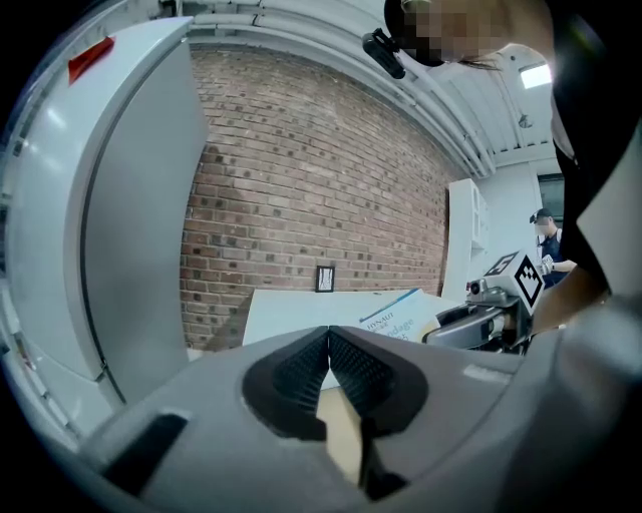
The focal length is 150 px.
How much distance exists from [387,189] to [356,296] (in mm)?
813

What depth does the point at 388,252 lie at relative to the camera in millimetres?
1086

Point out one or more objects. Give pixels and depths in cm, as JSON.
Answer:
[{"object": "box", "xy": [393, 317], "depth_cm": 16.0}]

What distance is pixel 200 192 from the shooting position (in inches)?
23.09

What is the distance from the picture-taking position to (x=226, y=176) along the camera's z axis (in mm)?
632

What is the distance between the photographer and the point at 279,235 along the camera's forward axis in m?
0.77

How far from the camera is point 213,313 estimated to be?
25.33 inches

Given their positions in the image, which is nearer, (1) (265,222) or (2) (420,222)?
(1) (265,222)

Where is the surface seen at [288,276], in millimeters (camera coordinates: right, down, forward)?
(-207, 126, 797)

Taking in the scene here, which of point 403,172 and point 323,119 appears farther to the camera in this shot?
point 403,172

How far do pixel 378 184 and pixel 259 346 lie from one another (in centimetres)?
116.9

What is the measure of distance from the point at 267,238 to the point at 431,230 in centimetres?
148.4

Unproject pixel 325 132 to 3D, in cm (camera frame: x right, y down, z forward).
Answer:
(-0.8, -78.0, 82.6)

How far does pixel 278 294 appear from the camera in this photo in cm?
72.2

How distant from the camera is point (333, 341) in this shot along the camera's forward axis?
0.336 feet

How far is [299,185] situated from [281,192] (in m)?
0.11

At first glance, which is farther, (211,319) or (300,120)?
(300,120)

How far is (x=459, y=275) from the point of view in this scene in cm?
122.8
